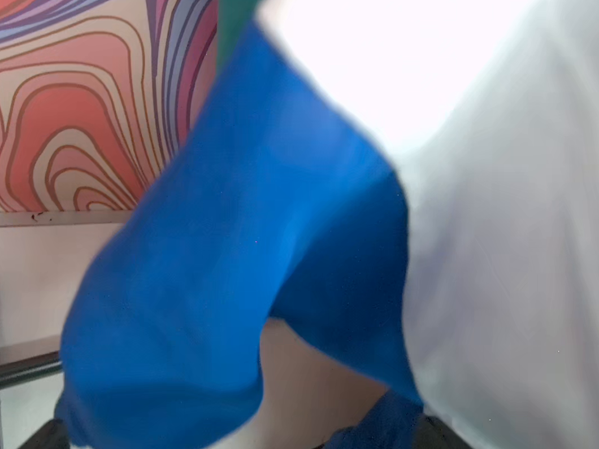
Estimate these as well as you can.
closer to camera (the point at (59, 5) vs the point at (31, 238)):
The point at (59, 5)
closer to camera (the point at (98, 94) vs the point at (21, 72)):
The point at (21, 72)
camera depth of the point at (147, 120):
17.2 inches
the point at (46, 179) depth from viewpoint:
16.5 inches
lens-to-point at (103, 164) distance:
17.5 inches
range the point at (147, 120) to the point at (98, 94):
2.5 inches
